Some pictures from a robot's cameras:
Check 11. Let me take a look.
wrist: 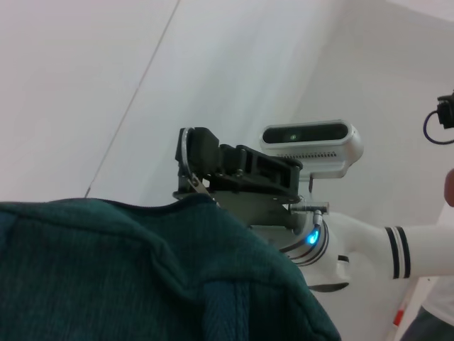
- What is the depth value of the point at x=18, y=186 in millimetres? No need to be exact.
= 588
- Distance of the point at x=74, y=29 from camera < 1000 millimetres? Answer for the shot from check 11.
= yes
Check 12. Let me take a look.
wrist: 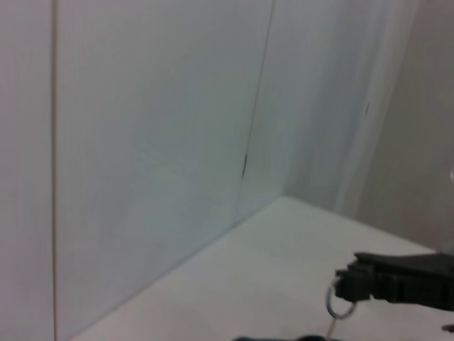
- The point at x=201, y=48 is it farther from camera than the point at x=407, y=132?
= no
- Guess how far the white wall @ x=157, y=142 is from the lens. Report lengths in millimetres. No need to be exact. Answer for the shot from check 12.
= 513
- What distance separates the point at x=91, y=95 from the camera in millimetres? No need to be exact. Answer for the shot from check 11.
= 644
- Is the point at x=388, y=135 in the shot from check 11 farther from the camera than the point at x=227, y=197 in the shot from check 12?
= yes
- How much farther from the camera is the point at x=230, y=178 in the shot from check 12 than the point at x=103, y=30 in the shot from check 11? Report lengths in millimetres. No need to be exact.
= 107
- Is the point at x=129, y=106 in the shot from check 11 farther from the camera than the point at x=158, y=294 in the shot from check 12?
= yes
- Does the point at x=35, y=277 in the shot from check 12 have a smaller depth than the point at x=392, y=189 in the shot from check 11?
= yes
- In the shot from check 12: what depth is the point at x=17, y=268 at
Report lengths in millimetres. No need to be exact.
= 405
